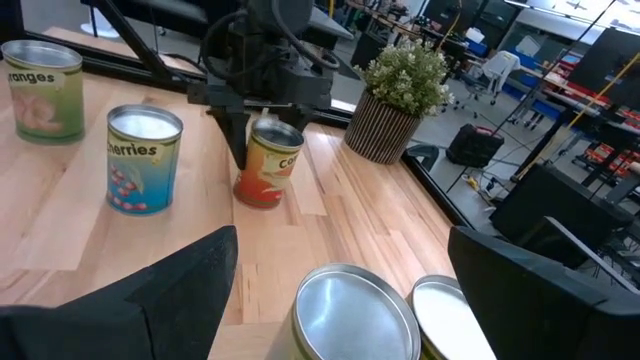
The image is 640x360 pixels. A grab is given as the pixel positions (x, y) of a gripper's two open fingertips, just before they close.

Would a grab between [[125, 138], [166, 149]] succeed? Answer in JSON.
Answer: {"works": false, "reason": "too_narrow"}

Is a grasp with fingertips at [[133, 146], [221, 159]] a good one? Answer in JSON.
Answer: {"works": false, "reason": "finger_hits_object"}

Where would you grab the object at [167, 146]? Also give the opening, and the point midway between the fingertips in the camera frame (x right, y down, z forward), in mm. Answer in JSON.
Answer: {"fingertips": [[93, 141], [190, 151]], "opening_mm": 88, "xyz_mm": [-178, -37, 333]}

